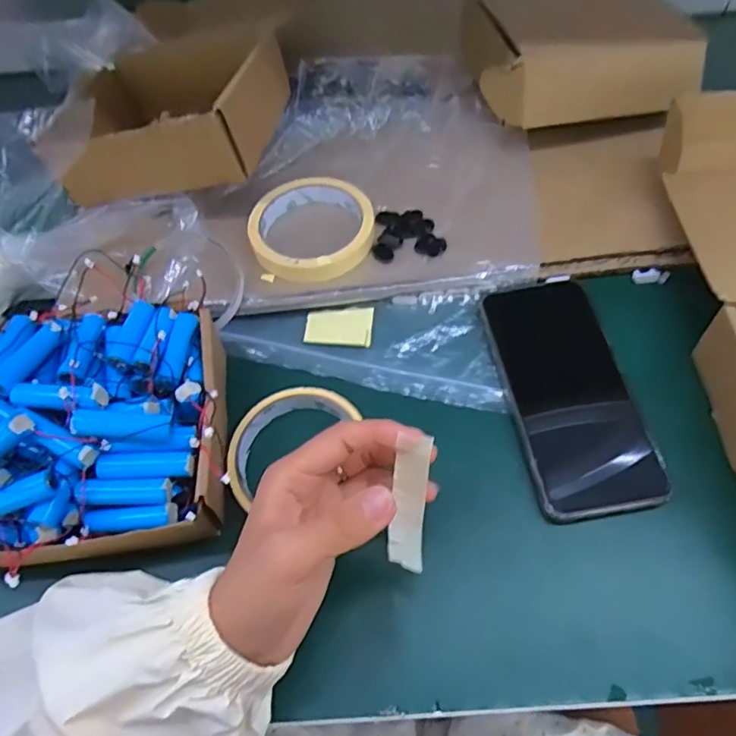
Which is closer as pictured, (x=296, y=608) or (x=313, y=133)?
(x=296, y=608)

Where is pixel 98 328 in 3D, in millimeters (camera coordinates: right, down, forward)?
(-165, -24, 338)

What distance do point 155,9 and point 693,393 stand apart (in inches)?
25.47

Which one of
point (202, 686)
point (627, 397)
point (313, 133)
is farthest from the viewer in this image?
point (313, 133)

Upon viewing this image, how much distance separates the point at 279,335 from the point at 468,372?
139 millimetres

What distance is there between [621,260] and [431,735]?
1.365ft

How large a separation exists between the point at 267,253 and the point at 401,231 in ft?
0.343

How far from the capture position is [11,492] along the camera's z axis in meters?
0.279

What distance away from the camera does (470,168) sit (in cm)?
45.1

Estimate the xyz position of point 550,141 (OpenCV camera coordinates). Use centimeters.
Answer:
(15.4, -19.1, 46.4)

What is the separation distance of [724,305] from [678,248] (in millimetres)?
86

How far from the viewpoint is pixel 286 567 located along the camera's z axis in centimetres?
23.1

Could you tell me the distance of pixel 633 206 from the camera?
423 mm

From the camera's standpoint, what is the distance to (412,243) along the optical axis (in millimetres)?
423

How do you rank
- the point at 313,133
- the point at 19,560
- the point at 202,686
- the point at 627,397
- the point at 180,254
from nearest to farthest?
the point at 202,686
the point at 19,560
the point at 627,397
the point at 180,254
the point at 313,133

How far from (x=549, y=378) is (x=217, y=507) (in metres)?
0.231

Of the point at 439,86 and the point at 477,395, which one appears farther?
the point at 439,86

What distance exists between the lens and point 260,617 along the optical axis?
237 millimetres

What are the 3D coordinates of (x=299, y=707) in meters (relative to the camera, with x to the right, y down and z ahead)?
(-0.036, 0.176, 0.286)

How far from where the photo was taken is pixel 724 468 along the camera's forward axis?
339 millimetres

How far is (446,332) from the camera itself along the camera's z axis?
39.9 cm

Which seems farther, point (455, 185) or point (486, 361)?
point (455, 185)

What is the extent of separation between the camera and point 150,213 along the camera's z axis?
0.455 meters
